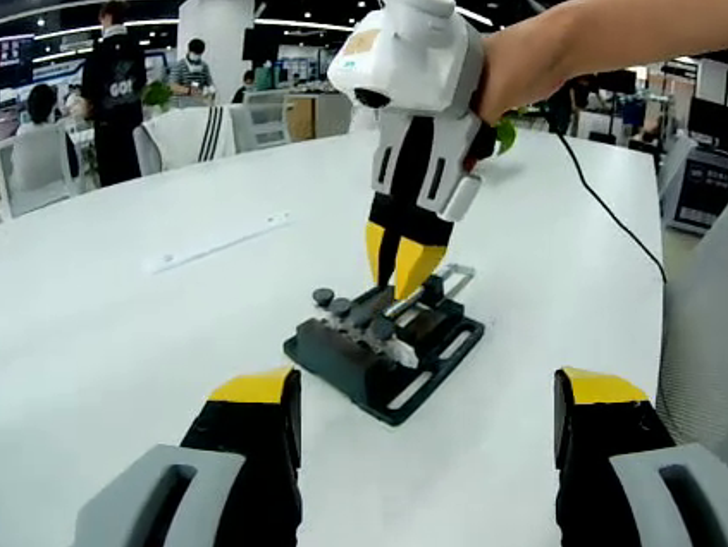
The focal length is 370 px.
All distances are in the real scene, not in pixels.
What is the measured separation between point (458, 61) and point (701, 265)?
0.411 metres

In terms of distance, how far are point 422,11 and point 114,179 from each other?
2.504 meters

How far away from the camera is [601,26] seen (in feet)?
0.471

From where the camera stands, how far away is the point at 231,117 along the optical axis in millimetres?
1120

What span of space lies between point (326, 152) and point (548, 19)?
104.0cm

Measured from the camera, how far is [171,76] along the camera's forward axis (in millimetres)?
3353

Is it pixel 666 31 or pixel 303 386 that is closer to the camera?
pixel 666 31

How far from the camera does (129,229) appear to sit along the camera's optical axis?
605mm

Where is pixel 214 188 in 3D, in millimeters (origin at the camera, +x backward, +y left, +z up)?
(-815, 368, 192)

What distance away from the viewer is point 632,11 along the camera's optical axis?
12.7 cm

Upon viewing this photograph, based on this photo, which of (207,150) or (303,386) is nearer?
(303,386)

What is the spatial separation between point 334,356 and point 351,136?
128.4cm

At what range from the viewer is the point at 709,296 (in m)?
0.266

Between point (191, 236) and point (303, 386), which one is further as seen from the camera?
point (191, 236)

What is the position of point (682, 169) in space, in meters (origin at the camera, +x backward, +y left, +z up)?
(-1.839, -2.326, 0.688)

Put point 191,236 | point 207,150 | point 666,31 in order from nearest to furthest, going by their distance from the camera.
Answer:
1. point 666,31
2. point 191,236
3. point 207,150

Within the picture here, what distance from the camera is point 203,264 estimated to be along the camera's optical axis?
0.493 m

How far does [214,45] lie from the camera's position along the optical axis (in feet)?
14.252

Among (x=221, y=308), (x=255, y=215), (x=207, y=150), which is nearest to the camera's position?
(x=221, y=308)

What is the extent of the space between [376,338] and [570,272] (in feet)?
1.058

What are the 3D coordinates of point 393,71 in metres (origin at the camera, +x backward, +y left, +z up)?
(-0.166, -0.013, 0.103)

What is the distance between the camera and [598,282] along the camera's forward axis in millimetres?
414

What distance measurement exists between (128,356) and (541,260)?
538 millimetres
